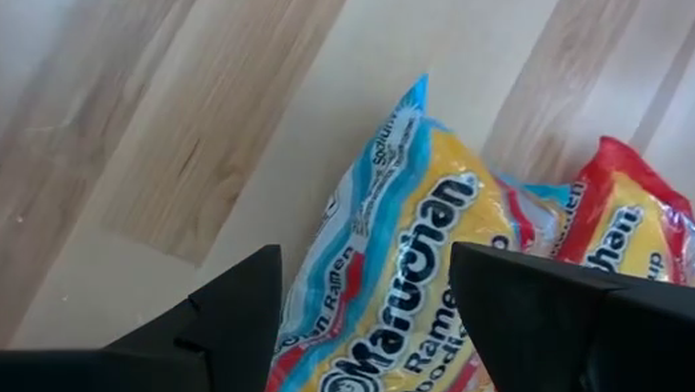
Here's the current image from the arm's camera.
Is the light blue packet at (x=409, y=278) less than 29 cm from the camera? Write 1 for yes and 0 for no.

1

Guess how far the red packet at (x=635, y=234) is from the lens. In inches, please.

8.2

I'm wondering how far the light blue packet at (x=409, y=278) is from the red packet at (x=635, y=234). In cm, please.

13.4

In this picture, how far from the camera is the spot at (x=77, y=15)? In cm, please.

11.5

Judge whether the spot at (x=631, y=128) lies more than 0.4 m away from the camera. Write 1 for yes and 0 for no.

0

